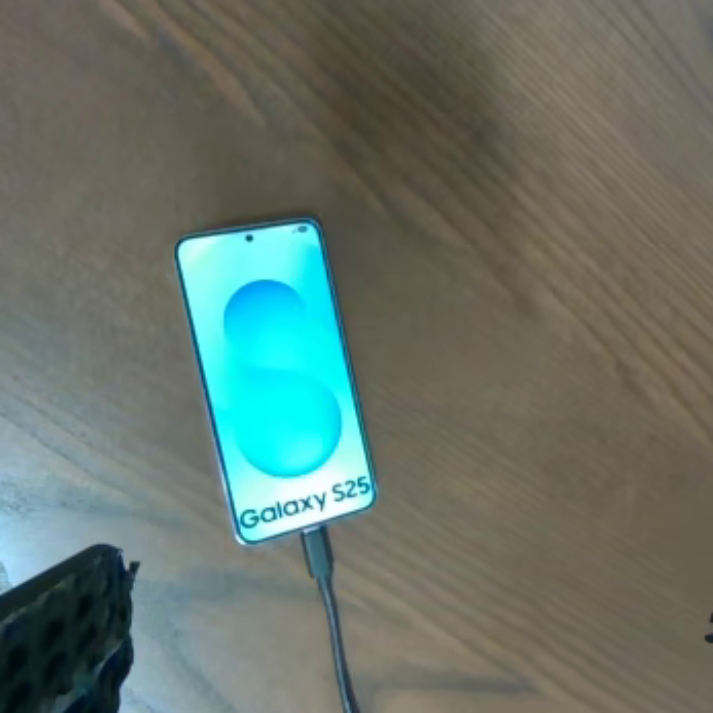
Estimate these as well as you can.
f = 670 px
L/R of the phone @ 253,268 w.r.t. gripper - left
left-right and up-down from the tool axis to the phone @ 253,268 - 8.0cm to the left; 2.9cm down
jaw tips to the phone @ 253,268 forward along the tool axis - 22.5cm
